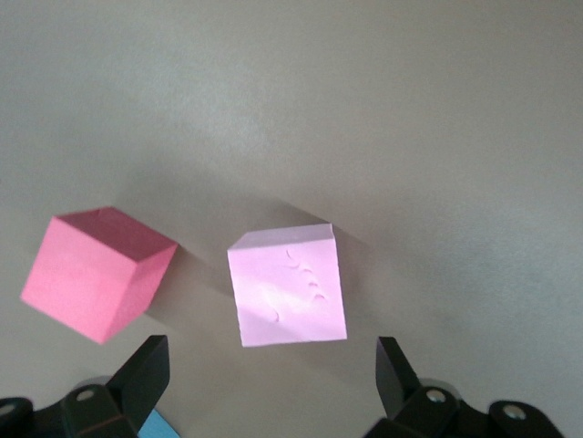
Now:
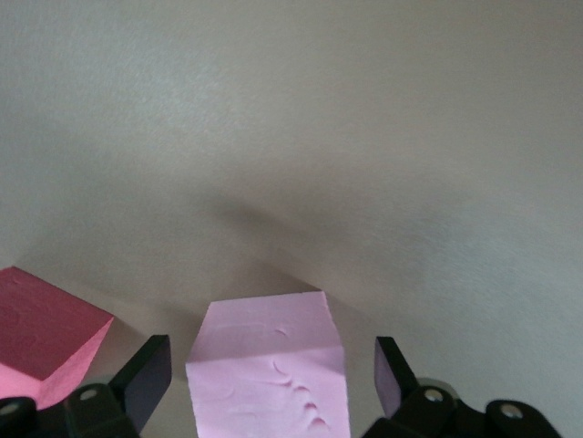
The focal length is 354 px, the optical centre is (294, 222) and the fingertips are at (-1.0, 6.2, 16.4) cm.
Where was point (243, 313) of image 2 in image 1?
[269, 234]
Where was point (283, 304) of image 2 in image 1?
[299, 229]
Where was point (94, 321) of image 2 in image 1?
[166, 242]
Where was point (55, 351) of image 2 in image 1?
[143, 250]
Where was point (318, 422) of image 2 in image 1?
[319, 297]
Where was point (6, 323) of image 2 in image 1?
[112, 232]
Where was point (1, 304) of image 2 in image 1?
[107, 224]
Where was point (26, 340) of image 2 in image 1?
[125, 242]
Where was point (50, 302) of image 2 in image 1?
[136, 228]
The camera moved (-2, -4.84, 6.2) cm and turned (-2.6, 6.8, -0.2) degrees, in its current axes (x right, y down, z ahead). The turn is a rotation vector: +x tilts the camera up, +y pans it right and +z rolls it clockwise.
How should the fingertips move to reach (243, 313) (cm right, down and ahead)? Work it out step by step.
In image 1: (269, 234)
Lens distortion: small
With the camera's turn undone = (269, 234) rotated by (2.6, -6.8, 0.2) degrees = (226, 218)
Shift in y = 218 − 313 = -95 px
Pixels from centre = 218 − 222 = -4 px
Depth = (focal length × move down − pixels from centre × move ahead) ÷ shift = (354 × (-4.84) − (-4) × 6.2) ÷ (-95) = (-1713.36 − (-24.8)) ÷ (-95) = -1688.56 ÷ (-95) = 17.8 cm
Right of the camera = (x − centre x) × depth ÷ focal length = (243 − 294) × 17.8 ÷ 354 = -2.6 cm
Down from the camera = (y − centre y) × depth ÷ focal length = (313 − 222) × 17.8 ÷ 354 = 4.6 cm
Offset = (right, down, depth) − fingertips = (-2.6, 4.6, 17.8) − (-1.0, 6.2, 16.4) = (-1.6, -1.6, 1.4) cm
Would the fingertips close on that exact spot? no
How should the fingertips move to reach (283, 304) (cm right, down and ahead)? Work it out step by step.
In image 1: (299, 229)
Lens distortion: small
With the camera's turn undone = (299, 229) rotated by (2.6, -6.8, 0.2) degrees = (257, 213)
Shift in y = 213 − 304 = -91 px
Pixels from centre = 213 − 222 = -9 px
Depth = (focal length × move down − pixels from centre × move ahead) ÷ shift = (354 × (-4.84) − (-9) × 6.2) ÷ (-91) = (-1713.36 − (-55.8)) ÷ (-91) = -1657.56 ÷ (-91) = 18.2 cm
Right of the camera = (x − centre x) × depth ÷ focal length = (283 − 294) × 18.2 ÷ 354 = -0.6 cm
Down from the camera = (y − centre y) × depth ÷ focal length = (304 − 222) × 18.2 ÷ 354 = 4.2 cm
Offset = (right, down, depth) − fingertips = (-0.6, 4.2, 18.2) − (-1.0, 6.2, 16.4) = (0.4, -2.0, 1.8) cm
Would the fingertips close on that exact spot? no
